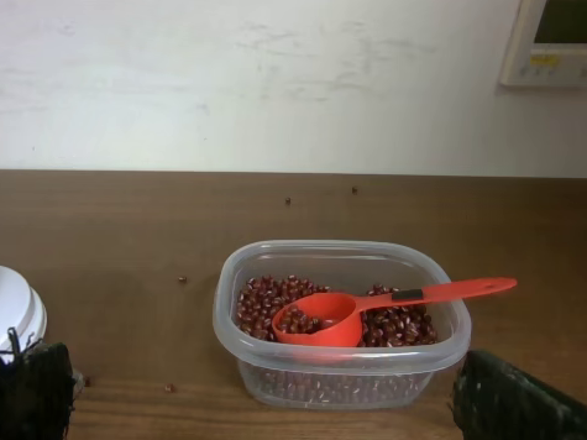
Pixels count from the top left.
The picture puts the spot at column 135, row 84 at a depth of 547mm.
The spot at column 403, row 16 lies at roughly 527mm from the camera.
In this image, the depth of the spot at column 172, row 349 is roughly 311mm.
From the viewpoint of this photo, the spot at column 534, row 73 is 563mm away.
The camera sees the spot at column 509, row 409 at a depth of 78mm.
